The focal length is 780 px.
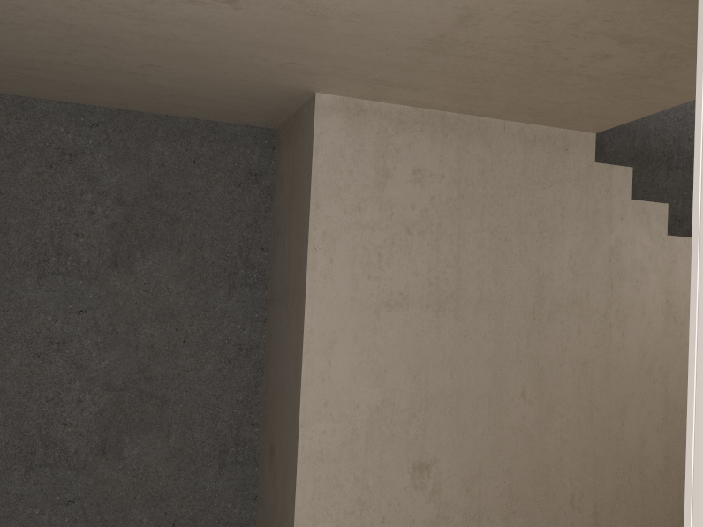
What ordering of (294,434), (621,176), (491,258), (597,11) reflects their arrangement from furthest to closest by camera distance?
(621,176) > (491,258) > (294,434) > (597,11)

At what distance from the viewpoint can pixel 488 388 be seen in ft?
13.2

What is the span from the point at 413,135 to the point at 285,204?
0.79 meters

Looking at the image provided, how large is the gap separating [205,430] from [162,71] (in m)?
1.94

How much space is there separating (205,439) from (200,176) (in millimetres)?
1465

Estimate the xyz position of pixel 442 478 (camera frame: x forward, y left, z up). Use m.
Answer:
(3.90, -0.46, -1.08)

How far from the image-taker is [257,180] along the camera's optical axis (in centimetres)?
450

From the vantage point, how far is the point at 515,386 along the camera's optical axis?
13.3ft

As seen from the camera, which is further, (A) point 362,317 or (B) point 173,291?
(B) point 173,291

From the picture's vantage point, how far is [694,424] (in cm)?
147

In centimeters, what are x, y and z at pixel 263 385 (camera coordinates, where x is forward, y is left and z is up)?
(443, 50, -69)

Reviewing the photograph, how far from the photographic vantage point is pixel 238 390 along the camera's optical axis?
4393 millimetres

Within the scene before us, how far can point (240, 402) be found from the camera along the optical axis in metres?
4.39

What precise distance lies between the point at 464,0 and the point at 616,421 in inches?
102

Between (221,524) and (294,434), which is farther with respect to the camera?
(221,524)

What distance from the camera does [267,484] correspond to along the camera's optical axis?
13.8ft

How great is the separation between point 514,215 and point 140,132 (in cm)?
207

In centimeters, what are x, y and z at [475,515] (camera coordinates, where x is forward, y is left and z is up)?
(395, -63, -129)

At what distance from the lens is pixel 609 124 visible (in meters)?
4.11

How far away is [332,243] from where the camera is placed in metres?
3.78

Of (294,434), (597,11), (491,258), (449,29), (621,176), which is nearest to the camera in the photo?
(597,11)

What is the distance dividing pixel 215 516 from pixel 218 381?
748 millimetres

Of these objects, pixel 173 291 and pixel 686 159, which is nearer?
pixel 173 291
